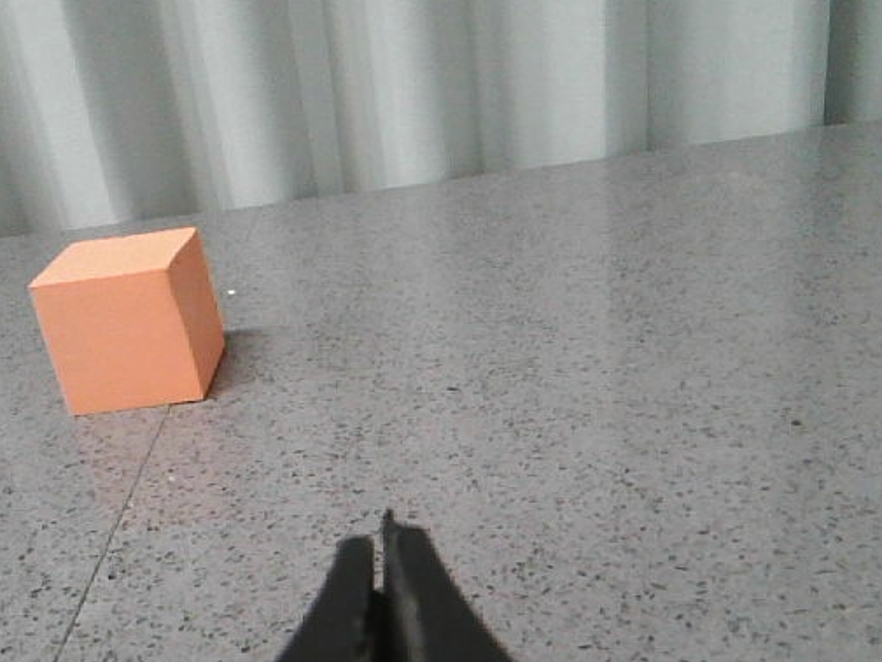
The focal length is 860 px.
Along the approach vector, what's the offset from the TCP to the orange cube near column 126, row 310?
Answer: Approx. 24.8 cm.
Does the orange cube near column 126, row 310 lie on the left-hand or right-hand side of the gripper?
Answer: Left.
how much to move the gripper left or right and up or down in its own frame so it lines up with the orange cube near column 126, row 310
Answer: 10.7 cm to the left; 3.7 cm down.
